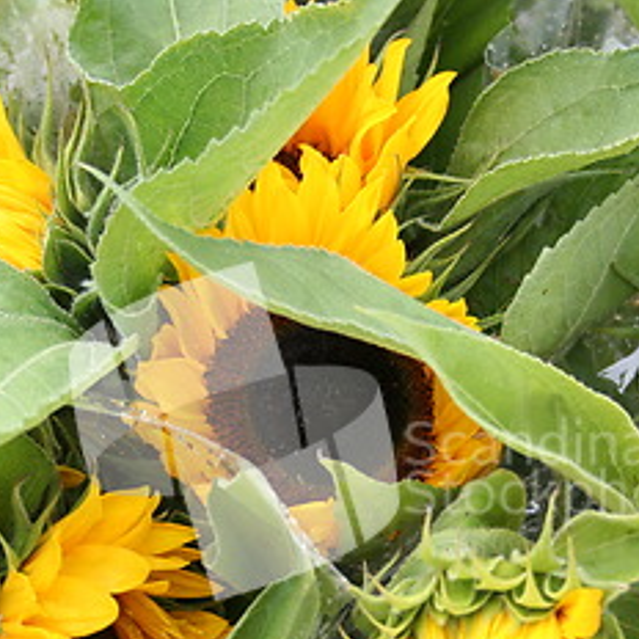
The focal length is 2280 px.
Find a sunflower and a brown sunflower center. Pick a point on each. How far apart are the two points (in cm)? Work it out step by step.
Sunflower: pixel (301, 364), depth ≈ 68.3 cm
Brown sunflower center: pixel (318, 406), depth ≈ 68.5 cm
Gap in the image plane ≈ 1.3 cm
Depth gap = 68.5 − 68.3 = 0.2 cm
Total distance = √(gap in the image plane² + depth gap²) = √(1.3² + 0.2²) = 1.3 cm
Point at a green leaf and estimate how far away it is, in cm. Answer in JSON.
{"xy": [450, 351], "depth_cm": 59.6}
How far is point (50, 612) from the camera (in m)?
0.655
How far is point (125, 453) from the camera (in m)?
0.691
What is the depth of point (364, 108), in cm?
68.9
